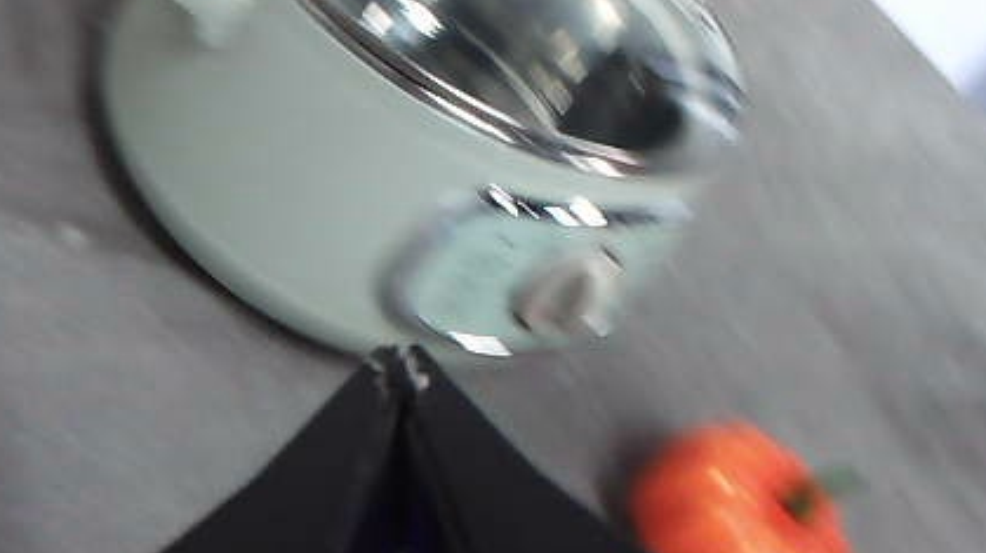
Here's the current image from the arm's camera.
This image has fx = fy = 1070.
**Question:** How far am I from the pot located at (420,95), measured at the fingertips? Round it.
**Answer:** 20 centimetres.

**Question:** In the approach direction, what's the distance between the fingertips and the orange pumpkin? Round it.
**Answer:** 22 centimetres.

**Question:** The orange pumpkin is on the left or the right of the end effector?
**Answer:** Right.

